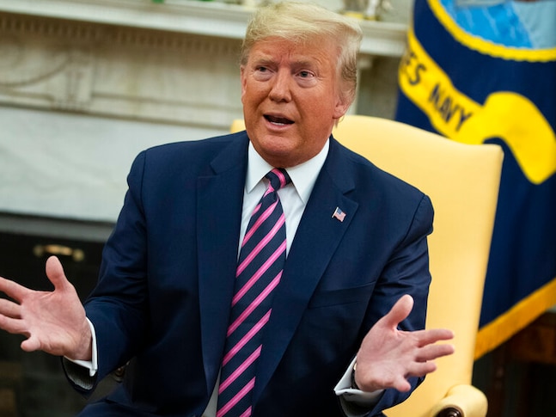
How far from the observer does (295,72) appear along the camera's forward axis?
191 cm

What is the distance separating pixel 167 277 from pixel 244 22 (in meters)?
2.50

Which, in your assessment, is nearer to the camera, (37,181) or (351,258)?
(351,258)

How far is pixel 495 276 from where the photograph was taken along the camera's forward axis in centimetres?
351

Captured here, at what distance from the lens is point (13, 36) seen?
4.48 meters

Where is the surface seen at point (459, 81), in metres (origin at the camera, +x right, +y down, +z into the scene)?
(0.70, -0.49, 3.62)

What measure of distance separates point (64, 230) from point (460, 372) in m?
2.45

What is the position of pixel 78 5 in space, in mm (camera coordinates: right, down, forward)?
(-897, -912, 4265)

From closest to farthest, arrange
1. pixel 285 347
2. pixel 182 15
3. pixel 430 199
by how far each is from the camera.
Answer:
1. pixel 285 347
2. pixel 430 199
3. pixel 182 15

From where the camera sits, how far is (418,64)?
12.1ft

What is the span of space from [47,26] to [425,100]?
1.88m

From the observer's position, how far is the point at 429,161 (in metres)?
2.42

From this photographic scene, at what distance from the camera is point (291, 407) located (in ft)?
6.21

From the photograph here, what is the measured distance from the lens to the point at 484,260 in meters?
2.37

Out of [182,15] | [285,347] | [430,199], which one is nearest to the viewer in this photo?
[285,347]

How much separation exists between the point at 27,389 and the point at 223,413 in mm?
2555

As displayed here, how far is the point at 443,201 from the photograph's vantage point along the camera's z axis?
7.82ft

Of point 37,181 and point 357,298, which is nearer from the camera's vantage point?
point 357,298

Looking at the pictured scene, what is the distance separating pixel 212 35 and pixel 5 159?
3.80 feet

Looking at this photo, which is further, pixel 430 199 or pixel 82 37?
pixel 82 37

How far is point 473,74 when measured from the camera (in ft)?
11.8

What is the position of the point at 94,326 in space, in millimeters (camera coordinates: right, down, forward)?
(-349, 223, 1799)

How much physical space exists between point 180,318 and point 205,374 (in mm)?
133
